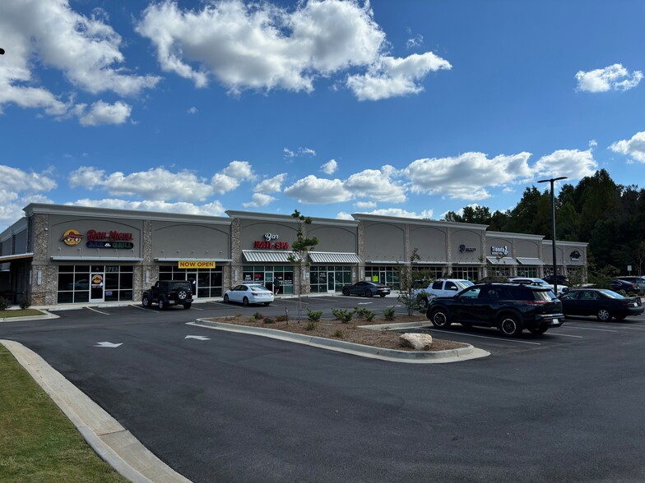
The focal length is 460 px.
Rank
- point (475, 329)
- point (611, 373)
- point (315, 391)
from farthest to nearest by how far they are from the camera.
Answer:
point (475, 329)
point (611, 373)
point (315, 391)

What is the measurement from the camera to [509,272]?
5834 centimetres

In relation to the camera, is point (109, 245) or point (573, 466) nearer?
point (573, 466)

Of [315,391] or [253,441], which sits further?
[315,391]

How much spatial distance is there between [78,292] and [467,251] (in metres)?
41.6

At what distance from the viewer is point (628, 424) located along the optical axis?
6203 mm

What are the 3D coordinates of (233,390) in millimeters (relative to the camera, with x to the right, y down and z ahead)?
(-1543, 2581, 7992)

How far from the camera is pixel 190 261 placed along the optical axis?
117ft

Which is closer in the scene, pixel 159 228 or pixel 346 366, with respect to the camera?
pixel 346 366

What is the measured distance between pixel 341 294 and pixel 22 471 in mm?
38793

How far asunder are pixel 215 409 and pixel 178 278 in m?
30.5

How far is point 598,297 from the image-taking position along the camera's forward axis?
69.5 ft

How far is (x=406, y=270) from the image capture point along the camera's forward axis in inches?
861

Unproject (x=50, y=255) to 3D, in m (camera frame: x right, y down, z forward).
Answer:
(-17.93, 0.90, 30.48)

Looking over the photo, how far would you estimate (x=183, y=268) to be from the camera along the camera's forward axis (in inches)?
1407

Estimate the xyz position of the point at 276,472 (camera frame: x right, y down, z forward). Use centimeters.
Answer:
(-47, 235, 469)

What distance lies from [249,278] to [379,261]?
1448 cm

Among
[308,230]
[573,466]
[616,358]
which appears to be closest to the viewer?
[573,466]

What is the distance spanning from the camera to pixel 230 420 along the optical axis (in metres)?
6.34

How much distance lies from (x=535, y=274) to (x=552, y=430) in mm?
62865

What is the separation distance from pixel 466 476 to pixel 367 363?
608 cm

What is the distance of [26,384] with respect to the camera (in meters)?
7.87

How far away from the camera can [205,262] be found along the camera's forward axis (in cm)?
3641
